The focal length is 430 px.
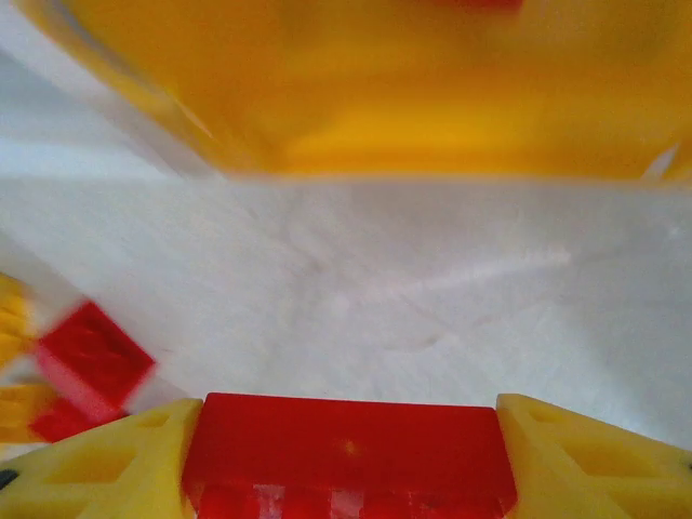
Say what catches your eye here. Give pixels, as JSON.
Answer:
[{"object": "yellow-orange bin", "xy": [377, 97]}]

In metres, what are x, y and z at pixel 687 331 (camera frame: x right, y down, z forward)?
(0.118, 0.024, 0.144)

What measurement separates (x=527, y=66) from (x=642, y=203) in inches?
2.18

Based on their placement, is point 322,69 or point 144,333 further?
point 144,333

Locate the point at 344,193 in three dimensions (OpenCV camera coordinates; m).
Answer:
(0.001, -0.023, 0.146)

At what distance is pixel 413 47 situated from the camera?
0.116m

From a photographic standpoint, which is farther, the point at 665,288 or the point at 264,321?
the point at 264,321

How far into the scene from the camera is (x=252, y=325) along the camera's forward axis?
0.186 metres

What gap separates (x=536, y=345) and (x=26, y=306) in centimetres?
23.8

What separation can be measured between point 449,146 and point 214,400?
75 mm

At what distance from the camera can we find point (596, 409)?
16.8cm

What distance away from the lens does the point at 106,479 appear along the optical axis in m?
0.066

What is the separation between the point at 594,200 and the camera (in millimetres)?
129

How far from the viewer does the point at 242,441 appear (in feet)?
0.271

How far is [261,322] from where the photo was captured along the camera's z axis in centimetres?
18.4

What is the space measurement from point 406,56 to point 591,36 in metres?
0.047

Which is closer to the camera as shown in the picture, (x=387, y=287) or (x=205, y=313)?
(x=387, y=287)

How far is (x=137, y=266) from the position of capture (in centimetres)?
18.3
